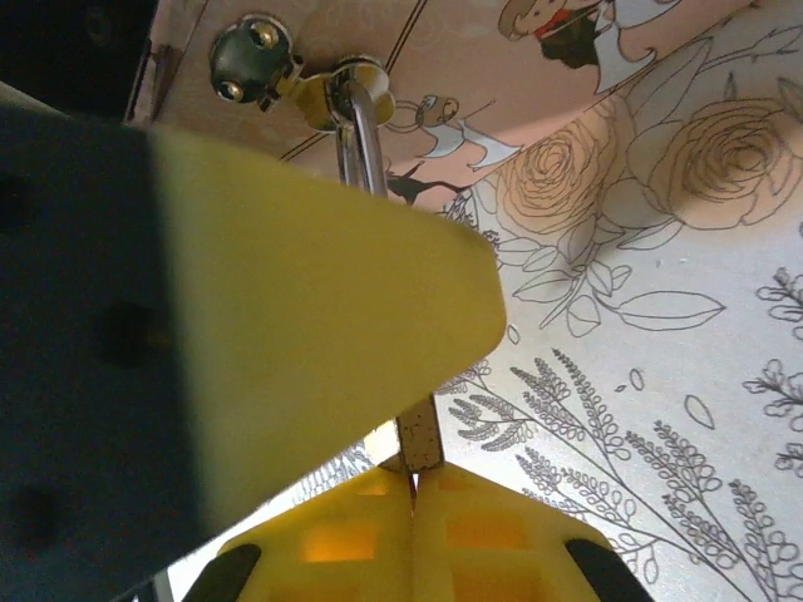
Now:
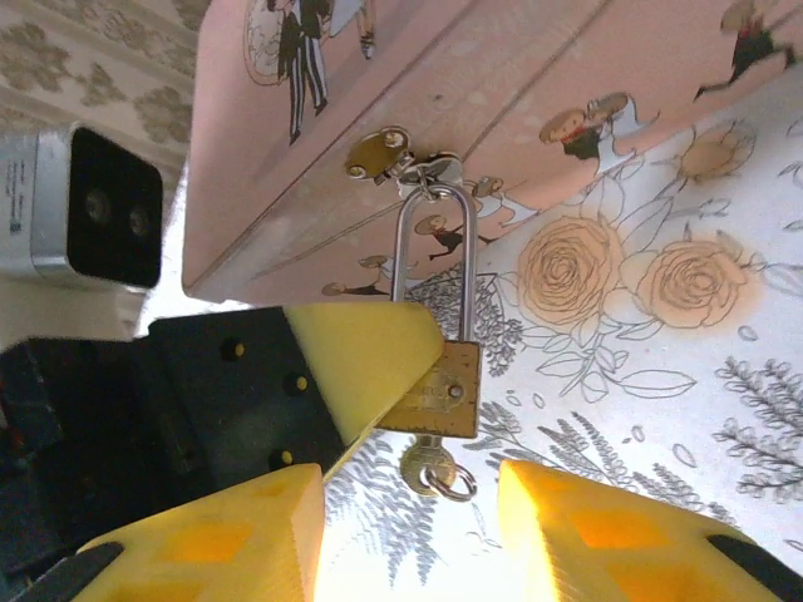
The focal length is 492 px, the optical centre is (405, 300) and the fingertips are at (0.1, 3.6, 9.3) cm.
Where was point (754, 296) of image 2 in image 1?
out of view
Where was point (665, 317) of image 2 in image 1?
[687, 216]
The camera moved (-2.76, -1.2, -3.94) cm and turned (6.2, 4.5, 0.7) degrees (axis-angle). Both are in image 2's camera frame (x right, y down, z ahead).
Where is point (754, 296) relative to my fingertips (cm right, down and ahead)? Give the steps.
In image 1: out of view, so can't triangulate
Depth ~ 12.9 cm
Right of the camera = (x - centre x) * depth / focal length = (754 - 405) * 12.9 / 492 = 9.2 cm
Down from the camera = (y - centre y) * depth / focal length = (296 - 300) * 12.9 / 492 = -0.1 cm
Offset = (right, down, depth) - fingertips = (9.2, -0.1, 12.9) - (0.1, 3.6, 9.3) = (9.1, -3.7, 3.6) cm
Would the fingertips close on that exact spot? no
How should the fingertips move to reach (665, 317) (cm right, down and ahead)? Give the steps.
In image 1: (687, 216)
Lens distortion: small
With the camera's turn undone = (687, 216) rotated by (-6.2, -4.5, -0.7) degrees = (634, 269)
Disparity in y = 269 - 317 = -48 px
Pixels from centre = 269 - 300 = -31 px
Depth = (focal length * move down - pixels from centre * move ahead) / disparity = (492 * (-1.2) - (-31) * (-3.94)) / (-48) = (-590.4 - 122.14) / (-48) = -712.54 / (-48) = 14.8 cm
Right of the camera = (x - centre x) * depth / focal length = (665 - 405) * 14.8 / 492 = 7.8 cm
Down from the camera = (y - centre y) * depth / focal length = (317 - 300) * 14.8 / 492 = 0.5 cm
Offset = (right, down, depth) - fingertips = (7.8, 0.5, 14.8) - (0.1, 3.6, 9.3) = (7.7, -3.1, 5.5) cm
Would the fingertips close on that exact spot? no
